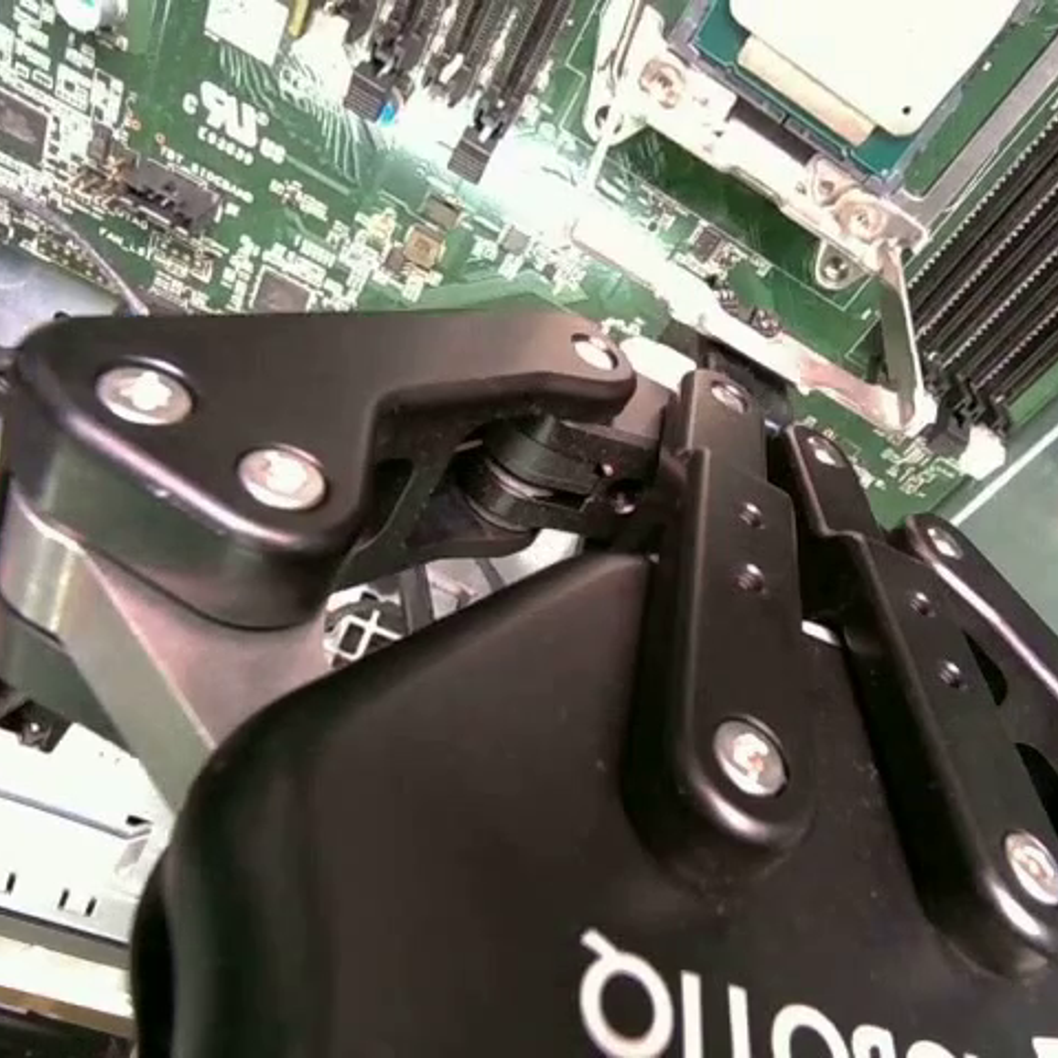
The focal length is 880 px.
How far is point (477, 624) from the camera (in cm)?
7.7
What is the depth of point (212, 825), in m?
0.056
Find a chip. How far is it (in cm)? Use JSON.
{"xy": [270, 296], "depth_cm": 19.8}
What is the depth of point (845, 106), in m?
0.159
